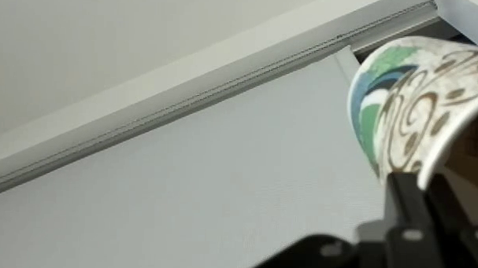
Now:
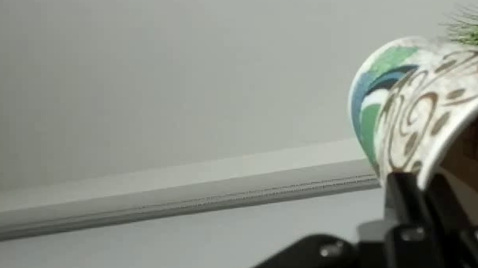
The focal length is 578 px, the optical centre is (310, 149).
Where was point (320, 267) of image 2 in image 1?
on the gripper
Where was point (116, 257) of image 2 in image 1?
[40, 213]
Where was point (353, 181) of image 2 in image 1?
[255, 76]
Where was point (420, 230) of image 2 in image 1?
on the gripper
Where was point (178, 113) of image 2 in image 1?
[58, 50]
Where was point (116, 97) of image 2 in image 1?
out of view
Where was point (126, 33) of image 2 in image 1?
out of view
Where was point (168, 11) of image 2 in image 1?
out of view
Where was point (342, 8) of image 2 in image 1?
out of view
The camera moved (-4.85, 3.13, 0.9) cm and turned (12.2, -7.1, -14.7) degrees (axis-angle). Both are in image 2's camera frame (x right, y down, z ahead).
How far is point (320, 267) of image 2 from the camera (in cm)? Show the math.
Same point in image 1: it moves with the camera, so can't triangulate
Depth by eye: about 11.3 cm
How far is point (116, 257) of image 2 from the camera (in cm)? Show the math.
Same point in image 1: (40, 213)
Lens distortion: small
Corrected for the turn = (40, 213) rotated by (-12.2, 7.1, 14.7) degrees = (92, 273)
Disparity in x = 92 - 116 = -24 px
Pixels from centre = 92 - 310 = -218 px
Depth = (focal length * move right - pixels from centre * move ahead) / disparity = (578 * (-4.85) - (-218) * 0.9) / (-24) = (-2803.3 - (-196.2)) / (-24) = -2607.1 / (-24) = 108.6 cm
